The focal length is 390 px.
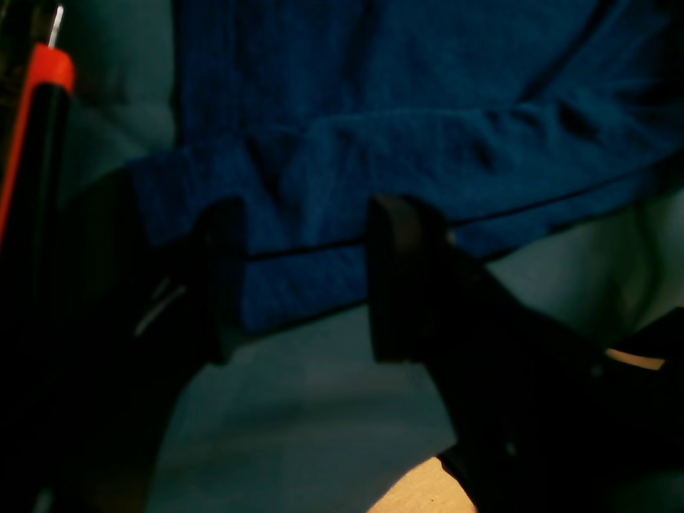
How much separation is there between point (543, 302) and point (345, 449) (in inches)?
5.42

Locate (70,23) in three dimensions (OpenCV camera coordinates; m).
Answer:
(-0.092, -0.079, 0.126)

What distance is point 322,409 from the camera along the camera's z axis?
165 mm

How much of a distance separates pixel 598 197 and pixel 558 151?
0.04 metres

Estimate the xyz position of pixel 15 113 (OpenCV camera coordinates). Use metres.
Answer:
(-0.099, -0.043, 0.111)

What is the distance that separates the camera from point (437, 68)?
0.622ft

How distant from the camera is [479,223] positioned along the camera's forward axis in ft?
0.62

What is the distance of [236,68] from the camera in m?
0.15

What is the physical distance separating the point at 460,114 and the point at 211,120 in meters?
0.11

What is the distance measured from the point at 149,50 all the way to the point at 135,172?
0.05m

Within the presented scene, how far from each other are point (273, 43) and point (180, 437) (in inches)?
6.25

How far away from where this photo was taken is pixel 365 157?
0.16m

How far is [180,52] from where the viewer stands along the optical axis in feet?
0.47

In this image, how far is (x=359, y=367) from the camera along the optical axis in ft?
0.56

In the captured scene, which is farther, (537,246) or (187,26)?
(537,246)

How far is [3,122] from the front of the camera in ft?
0.36

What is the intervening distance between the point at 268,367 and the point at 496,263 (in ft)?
0.43

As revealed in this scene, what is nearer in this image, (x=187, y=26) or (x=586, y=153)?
(x=187, y=26)

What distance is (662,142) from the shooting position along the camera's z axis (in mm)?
256

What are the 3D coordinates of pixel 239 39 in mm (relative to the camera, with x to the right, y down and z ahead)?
(-41, -86, 152)

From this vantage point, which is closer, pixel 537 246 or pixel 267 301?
pixel 267 301
